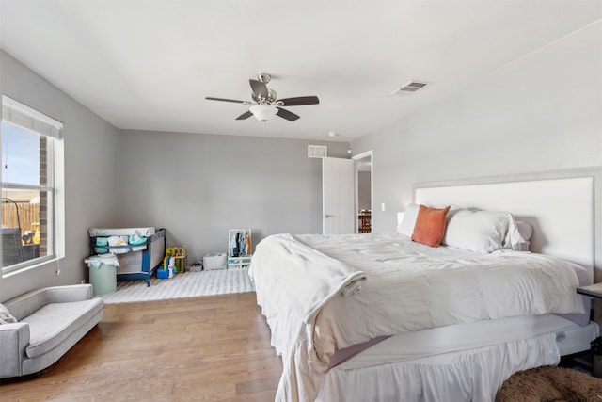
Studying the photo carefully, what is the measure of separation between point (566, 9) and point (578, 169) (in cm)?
110

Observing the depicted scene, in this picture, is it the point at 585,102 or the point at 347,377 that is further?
the point at 585,102

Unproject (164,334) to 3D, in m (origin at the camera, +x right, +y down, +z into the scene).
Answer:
(-1.30, 1.26, 2.46)

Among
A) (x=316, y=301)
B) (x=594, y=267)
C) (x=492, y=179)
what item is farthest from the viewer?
(x=492, y=179)

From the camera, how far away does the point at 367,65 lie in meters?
2.45

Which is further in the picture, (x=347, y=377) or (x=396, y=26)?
(x=396, y=26)

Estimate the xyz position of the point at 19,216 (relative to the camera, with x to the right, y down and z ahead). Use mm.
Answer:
(-2737, 146, 2529)

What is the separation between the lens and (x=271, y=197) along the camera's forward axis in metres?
5.34

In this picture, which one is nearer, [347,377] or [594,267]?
[347,377]

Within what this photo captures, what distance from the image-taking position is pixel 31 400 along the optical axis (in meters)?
1.65

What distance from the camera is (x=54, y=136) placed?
2941 millimetres

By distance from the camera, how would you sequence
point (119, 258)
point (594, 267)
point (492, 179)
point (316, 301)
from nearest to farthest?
point (316, 301) < point (594, 267) < point (492, 179) < point (119, 258)

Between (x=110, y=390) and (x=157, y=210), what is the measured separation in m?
3.57

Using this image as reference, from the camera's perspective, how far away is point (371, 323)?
1358mm

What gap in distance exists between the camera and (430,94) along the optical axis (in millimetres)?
3111

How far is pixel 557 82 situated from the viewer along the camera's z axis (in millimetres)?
2098

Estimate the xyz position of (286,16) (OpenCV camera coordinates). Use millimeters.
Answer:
(-101, -1273, 1798)

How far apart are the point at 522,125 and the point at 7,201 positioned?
475 cm

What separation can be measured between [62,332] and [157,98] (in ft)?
8.60

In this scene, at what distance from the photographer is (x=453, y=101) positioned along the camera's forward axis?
3037 mm

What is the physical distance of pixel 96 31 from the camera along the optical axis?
1.96 meters

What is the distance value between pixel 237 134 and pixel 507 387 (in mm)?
4936

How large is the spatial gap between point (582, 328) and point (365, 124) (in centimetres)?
347
